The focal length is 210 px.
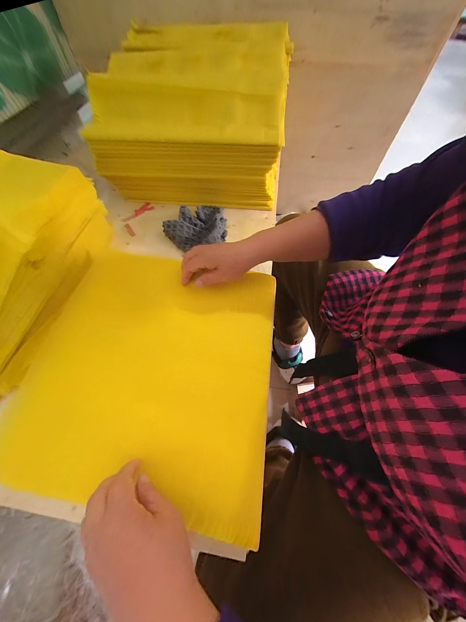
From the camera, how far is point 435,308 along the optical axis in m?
0.169

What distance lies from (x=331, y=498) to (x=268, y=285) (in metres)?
0.317

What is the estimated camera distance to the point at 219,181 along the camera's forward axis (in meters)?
0.442

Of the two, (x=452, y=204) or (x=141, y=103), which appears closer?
(x=452, y=204)

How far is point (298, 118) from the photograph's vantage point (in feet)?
2.187

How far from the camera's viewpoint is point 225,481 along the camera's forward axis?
0.244 m

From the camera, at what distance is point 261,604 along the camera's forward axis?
0.209m

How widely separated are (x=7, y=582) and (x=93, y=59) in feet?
4.628

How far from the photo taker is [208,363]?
1.032ft

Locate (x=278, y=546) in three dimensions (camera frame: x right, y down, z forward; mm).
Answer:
(53, 276, 245)

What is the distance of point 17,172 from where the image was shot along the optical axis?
0.351 metres

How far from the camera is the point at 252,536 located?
0.217 metres

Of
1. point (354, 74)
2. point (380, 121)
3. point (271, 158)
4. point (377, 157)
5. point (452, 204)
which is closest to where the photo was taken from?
point (452, 204)

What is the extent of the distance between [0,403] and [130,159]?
472mm

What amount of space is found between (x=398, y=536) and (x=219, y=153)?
592mm

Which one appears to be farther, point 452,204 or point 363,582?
point 363,582

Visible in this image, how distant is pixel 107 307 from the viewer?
1.135 ft

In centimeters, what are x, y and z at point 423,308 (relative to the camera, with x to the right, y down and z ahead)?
(16.1, -0.2, 17.7)

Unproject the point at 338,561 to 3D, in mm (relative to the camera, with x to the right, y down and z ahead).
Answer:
(118, 281, 234)

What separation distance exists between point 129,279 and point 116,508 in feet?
1.006

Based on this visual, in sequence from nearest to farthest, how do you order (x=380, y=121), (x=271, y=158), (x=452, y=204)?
(x=452, y=204)
(x=271, y=158)
(x=380, y=121)

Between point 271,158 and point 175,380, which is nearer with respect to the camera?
point 175,380

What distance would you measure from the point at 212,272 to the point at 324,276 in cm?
21.9
